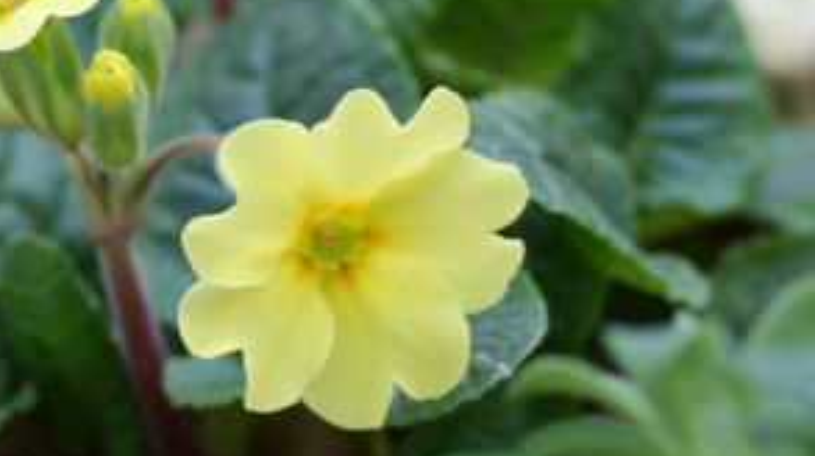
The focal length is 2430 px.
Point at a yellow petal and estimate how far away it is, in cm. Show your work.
Position in the image: (262, 335)
Edges: (182, 301), (324, 362)
Span in pixels = √((324 - 182)² + (362 - 301)²) = 155 px
True span ≈ 1.1 cm
Distance from the camera = focal length · true span / span in pixels = 2430 · 1.1 / 155 = 17.2 cm
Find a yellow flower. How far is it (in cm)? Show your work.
Position in the image: (351, 257)
Edges: (204, 357), (477, 154)
Span in pixels = √((477 - 204)² + (357 - 154)²) = 340 px
True span ≈ 2.4 cm
Distance from the camera = focal length · true span / span in pixels = 2430 · 2.4 / 340 = 17.2 cm
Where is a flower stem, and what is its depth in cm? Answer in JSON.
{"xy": [151, 371], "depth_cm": 20.4}
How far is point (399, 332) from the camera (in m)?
0.176
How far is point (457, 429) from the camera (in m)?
0.200
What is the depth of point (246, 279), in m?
0.173
